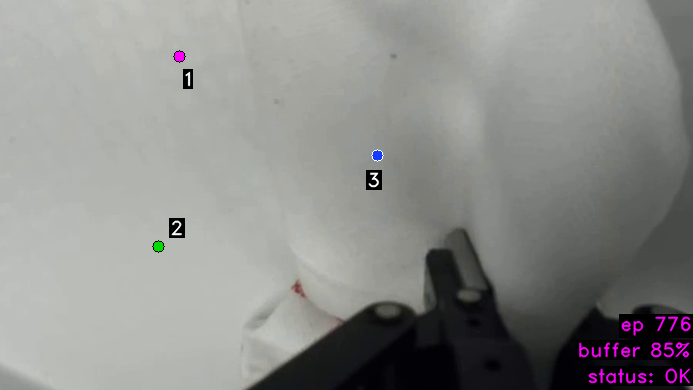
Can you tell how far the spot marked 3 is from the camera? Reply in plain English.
I'd estimate 7.1 inches.
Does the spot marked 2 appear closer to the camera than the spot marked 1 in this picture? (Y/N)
N.
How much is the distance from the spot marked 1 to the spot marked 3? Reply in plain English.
roughly 3.2 inches
